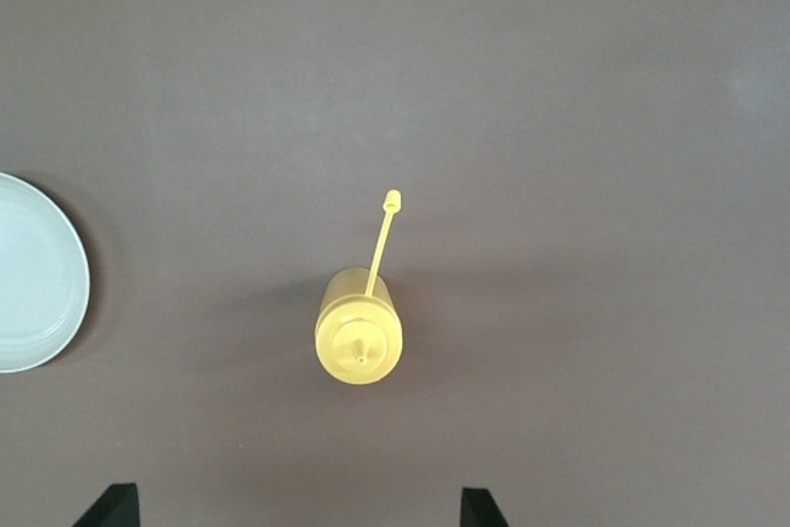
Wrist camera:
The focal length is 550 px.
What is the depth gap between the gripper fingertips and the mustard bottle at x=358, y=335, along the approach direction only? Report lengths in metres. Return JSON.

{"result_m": 0.217}

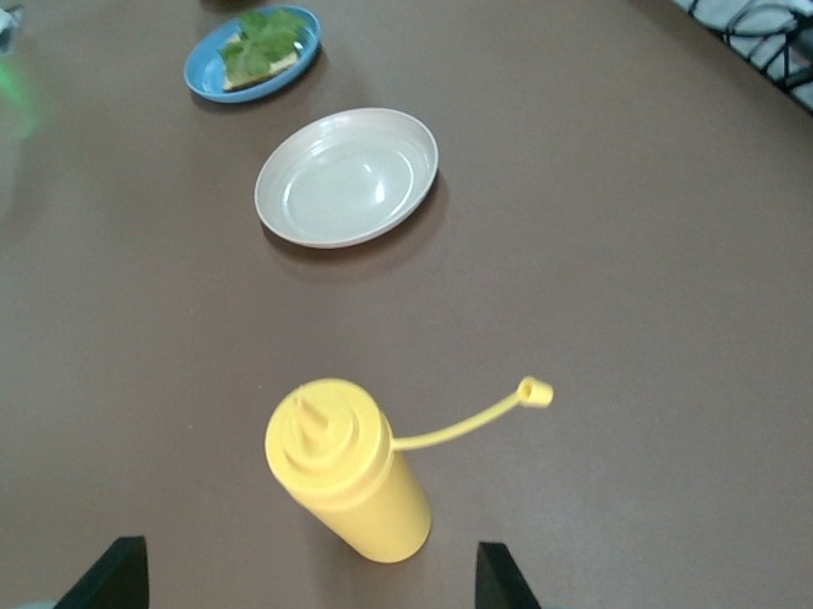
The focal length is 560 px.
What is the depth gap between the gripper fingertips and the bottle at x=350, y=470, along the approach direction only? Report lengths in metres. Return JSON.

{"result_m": 0.096}

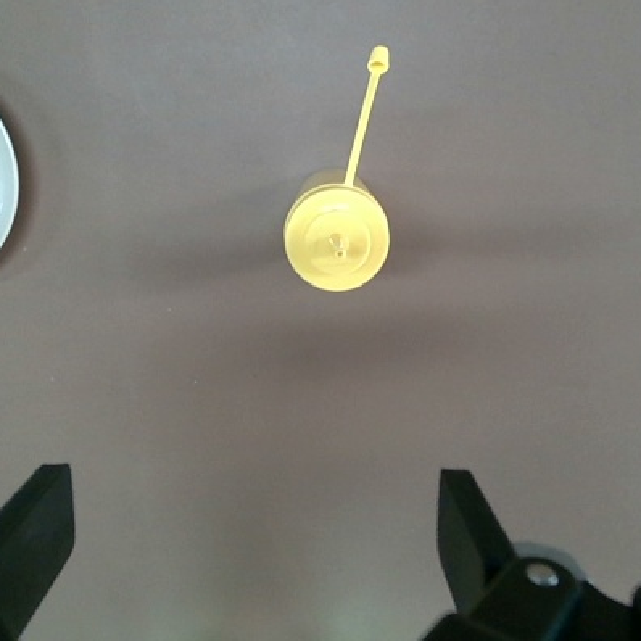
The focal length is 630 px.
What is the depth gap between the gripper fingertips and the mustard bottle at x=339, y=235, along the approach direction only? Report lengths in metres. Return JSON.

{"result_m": 0.200}

